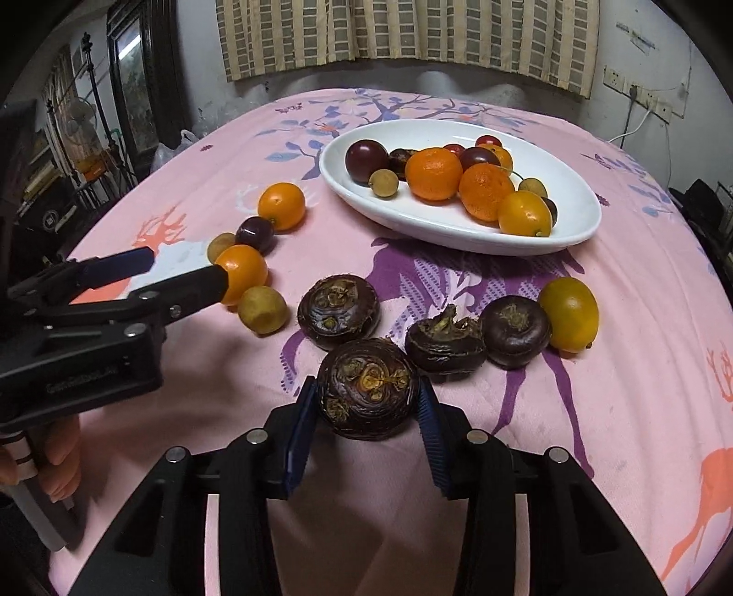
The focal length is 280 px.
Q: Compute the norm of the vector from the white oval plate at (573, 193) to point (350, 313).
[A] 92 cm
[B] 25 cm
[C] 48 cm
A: B
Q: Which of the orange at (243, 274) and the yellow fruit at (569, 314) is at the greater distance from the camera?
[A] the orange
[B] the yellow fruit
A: A
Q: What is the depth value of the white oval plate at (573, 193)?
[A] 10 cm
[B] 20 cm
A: B
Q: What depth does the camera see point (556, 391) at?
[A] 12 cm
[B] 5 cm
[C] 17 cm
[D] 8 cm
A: A
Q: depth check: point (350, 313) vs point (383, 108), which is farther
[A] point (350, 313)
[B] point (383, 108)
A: B
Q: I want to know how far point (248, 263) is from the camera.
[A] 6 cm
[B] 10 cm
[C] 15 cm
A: C
